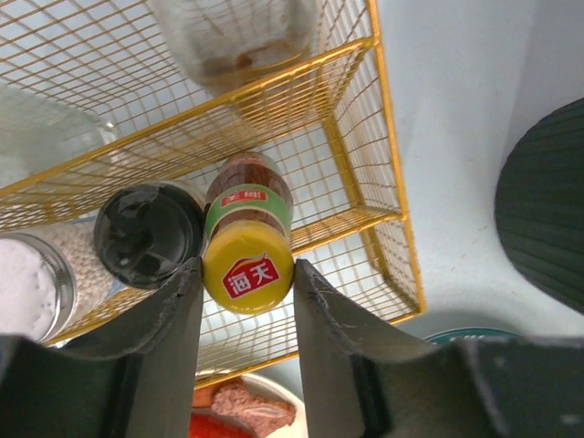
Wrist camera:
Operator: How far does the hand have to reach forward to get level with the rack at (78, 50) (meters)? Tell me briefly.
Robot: About 0.264 m.
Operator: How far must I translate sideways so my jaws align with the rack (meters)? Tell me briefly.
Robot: Should be 0.158 m to the left.
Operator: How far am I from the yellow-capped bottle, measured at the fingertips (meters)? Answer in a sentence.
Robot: The yellow-capped bottle is 0.018 m away.
